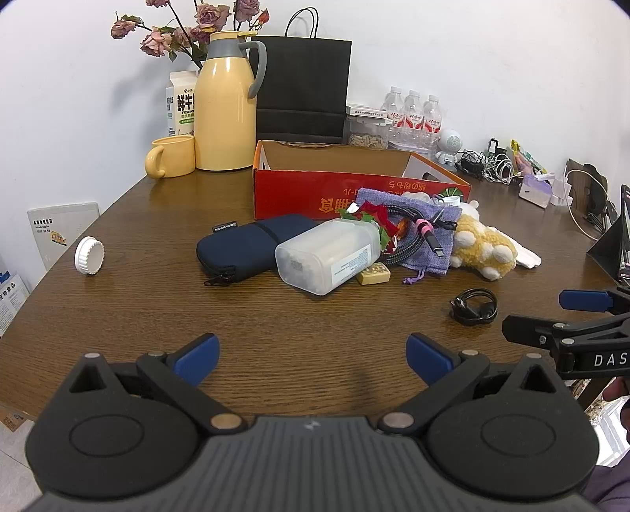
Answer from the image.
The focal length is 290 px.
Measure how far the point at (391, 473) and the point at (288, 83) are from each other. Use cm.
Answer:
~76.4 cm
If I'm looking through this camera, how far away is the point at (288, 83)? Use cm.
Answer:
~63.0 cm
How much is the distance from the point at (450, 150) to the point at (155, 147)? Use cm.
Answer:
~81.4 cm
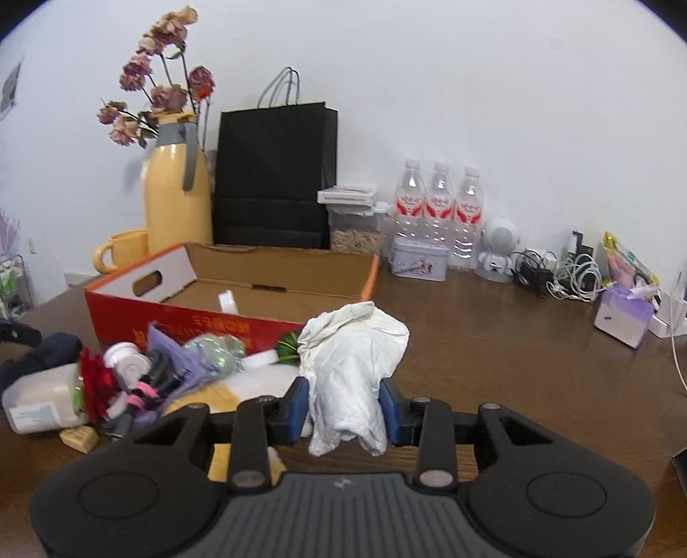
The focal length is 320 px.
Measure how far the point at (545, 278) and the point at (140, 142) are from each other. Use cm.
Answer:
~94.3 cm
If I'm looking through this camera, how far away is the point at (333, 158)? Use cm.
Answer:
~62.3 cm
How much is the distance from the point at (128, 422) to the point at (269, 78)? Use cm.
Answer:
~76.1 cm
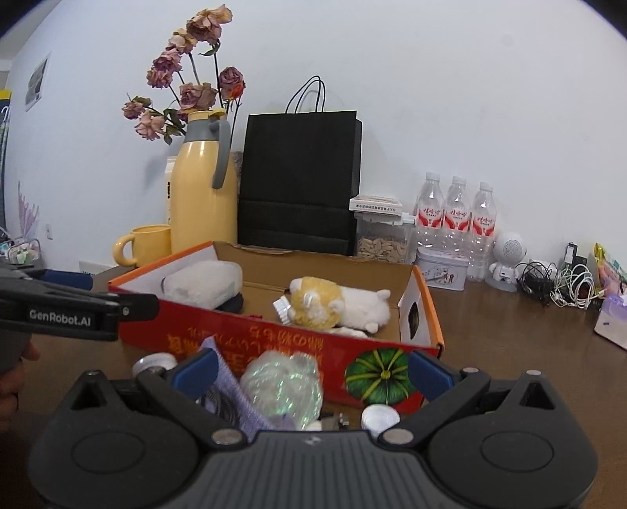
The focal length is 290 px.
Measure how far the point at (260, 261) and the point at (293, 338) are from each other. Use cm.
Answer:
~26.0 cm
If I'm looking through this camera, how far away is the point at (260, 261)? Use cm.
Answer:
~45.4 cm
How much is the distance from the point at (128, 238) to the point at (368, 58)? Use cm.
Answer:
~67.4 cm
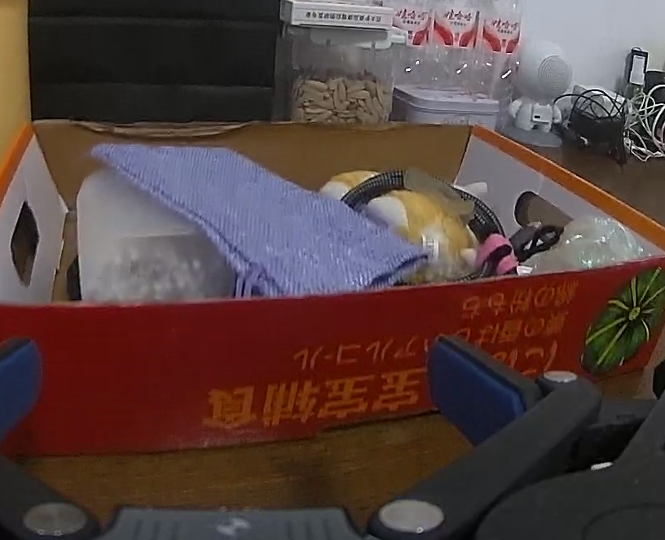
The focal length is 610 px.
Measure how far the point at (602, 286) and the point at (354, 283) are from each other. Use cm.
Answer:
~11.2 cm
If I'm looking through this camera, how far away is the point at (354, 283)? Use cm.
Answer:
~23.5 cm
How much is the distance from the point at (132, 46) to the point at (289, 77)? Use cm.
Answer:
~15.5 cm
